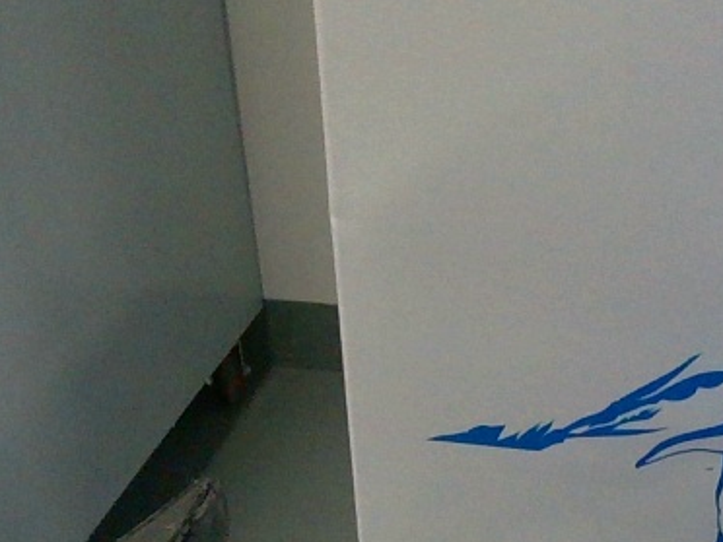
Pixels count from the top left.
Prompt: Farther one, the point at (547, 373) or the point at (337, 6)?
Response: The point at (547, 373) is the farther one.

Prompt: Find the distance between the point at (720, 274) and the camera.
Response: The depth is 25.3 cm.

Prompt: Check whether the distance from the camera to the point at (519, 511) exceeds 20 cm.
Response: yep

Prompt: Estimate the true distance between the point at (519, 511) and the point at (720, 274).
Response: About 13.8 cm, straight-line.

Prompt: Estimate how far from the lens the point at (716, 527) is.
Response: That's 29.9 cm.

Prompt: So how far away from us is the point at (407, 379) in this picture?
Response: About 31.2 cm.

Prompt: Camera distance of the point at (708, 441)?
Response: Approximately 28.3 cm.

